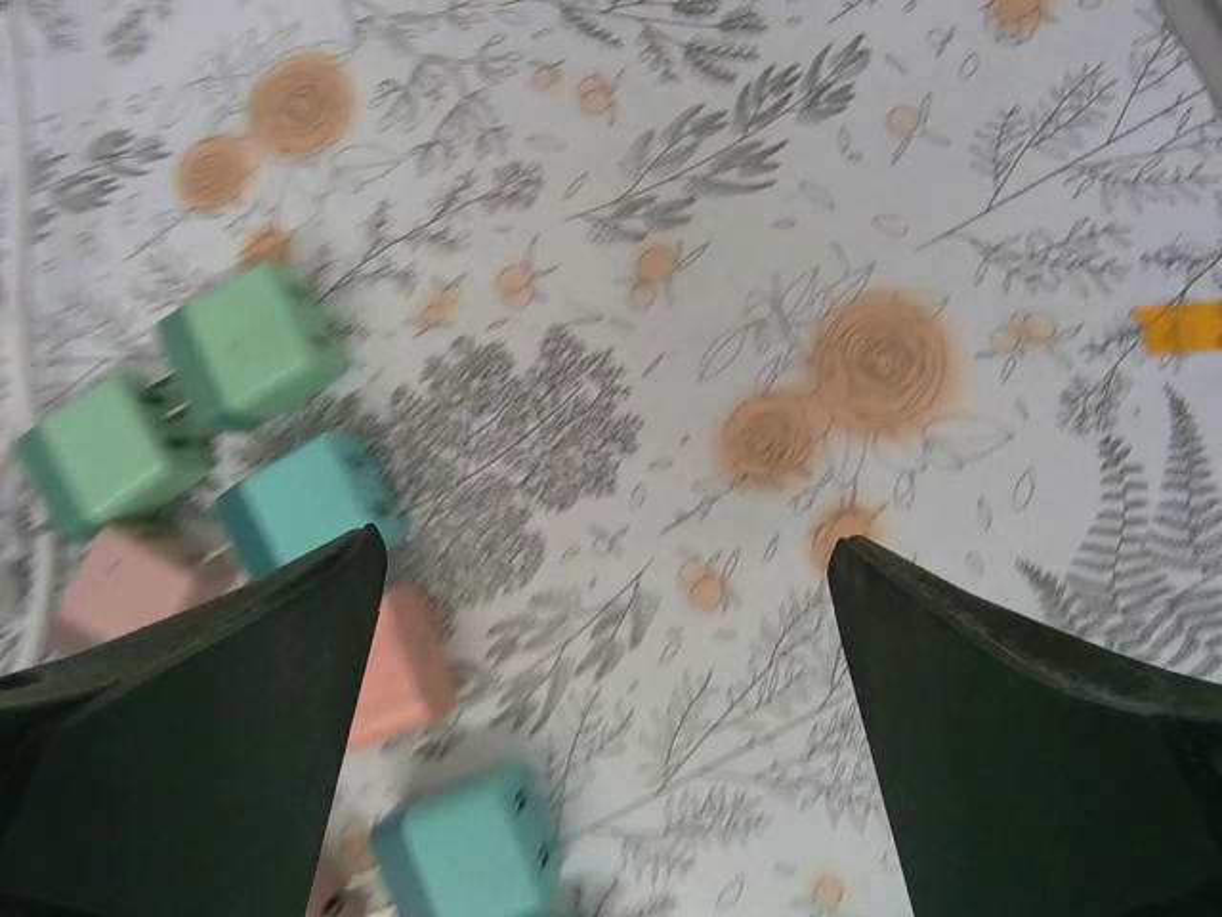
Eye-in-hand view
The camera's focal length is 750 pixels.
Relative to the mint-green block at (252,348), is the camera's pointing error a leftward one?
no
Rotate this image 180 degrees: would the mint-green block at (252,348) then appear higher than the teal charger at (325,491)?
no
